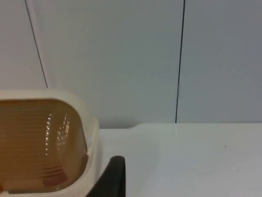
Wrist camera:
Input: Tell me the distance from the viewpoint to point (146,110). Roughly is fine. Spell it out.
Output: seven hundred ninety-three millimetres
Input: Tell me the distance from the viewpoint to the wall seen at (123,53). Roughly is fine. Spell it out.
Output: six hundred eighty-six millimetres
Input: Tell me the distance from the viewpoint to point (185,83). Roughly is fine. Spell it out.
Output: seven hundred thirty-two millimetres
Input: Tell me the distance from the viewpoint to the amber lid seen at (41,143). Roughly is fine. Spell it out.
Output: four hundred forty-two millimetres
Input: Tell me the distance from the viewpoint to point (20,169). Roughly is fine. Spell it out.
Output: four hundred thirty-four millimetres
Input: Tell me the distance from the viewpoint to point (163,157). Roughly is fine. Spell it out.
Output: six hundred eighty-four millimetres
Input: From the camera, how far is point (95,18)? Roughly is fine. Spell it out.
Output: six hundred thirty-seven millimetres
